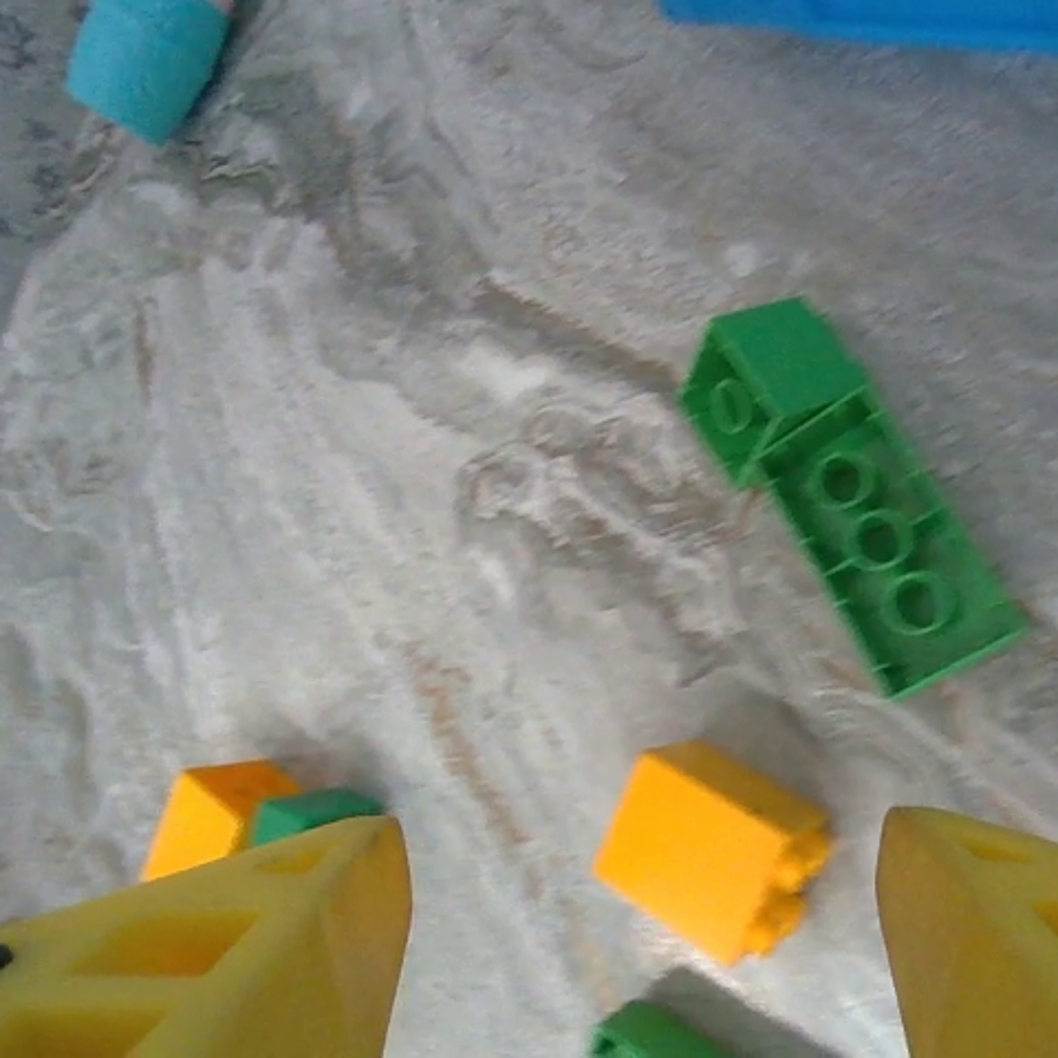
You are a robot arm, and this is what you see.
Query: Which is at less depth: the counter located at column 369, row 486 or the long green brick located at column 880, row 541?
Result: long green brick
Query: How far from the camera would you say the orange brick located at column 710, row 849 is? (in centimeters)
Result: 18.5
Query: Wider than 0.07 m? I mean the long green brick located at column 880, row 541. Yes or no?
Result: no
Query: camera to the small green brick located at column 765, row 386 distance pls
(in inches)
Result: 7.7
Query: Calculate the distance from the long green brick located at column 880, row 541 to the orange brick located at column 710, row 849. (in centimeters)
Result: 7.7
